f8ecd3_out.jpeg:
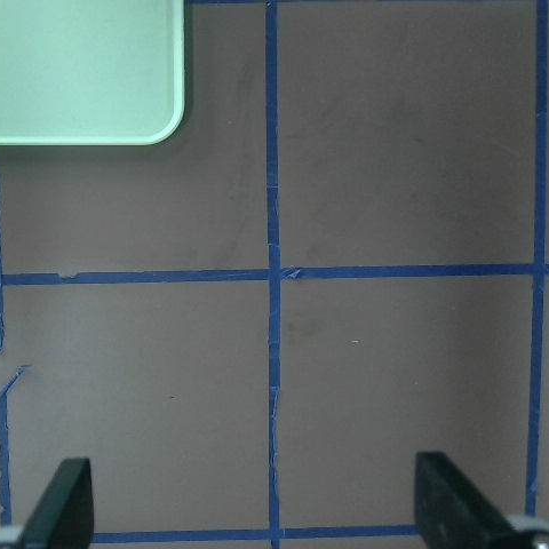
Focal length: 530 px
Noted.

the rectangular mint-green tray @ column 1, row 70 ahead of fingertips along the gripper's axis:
30.7 cm
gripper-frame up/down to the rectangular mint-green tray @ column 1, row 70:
20.0 cm up
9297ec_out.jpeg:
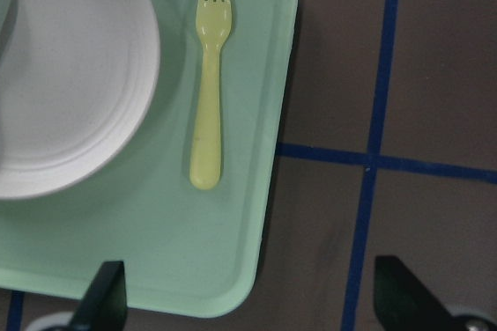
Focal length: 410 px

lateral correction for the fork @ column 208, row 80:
left
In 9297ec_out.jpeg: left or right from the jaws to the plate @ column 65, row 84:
left
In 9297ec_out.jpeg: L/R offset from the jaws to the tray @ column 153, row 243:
5.8 cm to the left
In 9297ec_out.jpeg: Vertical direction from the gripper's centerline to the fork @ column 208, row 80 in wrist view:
up
